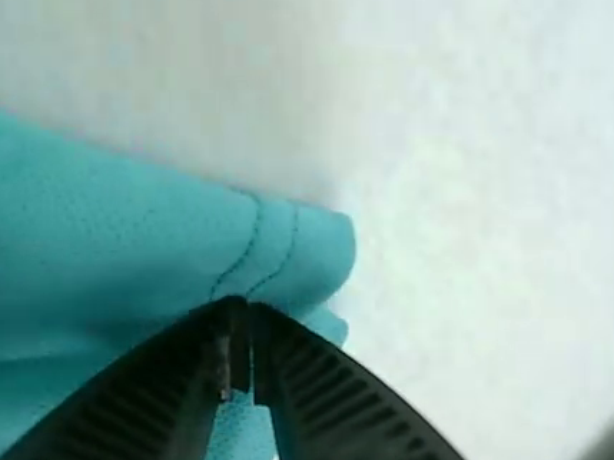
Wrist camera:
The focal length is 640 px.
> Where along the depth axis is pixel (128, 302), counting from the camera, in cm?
12.4
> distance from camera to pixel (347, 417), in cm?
9.6
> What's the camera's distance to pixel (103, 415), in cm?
9.5
